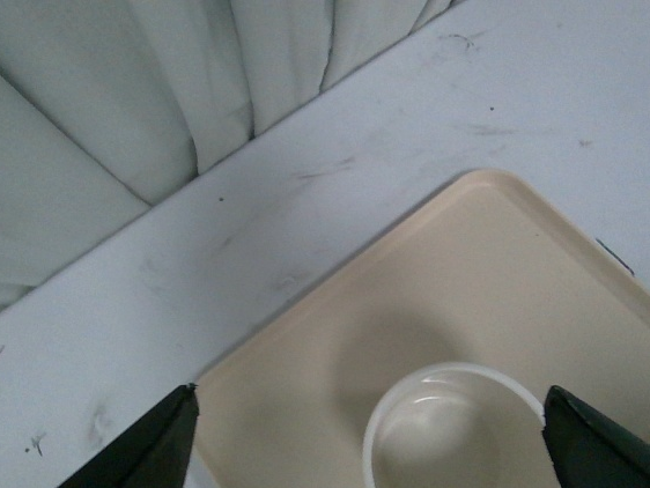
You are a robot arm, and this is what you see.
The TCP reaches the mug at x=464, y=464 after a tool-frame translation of eight centimetres to the right, sixteen centimetres down and eleven centimetres forward.
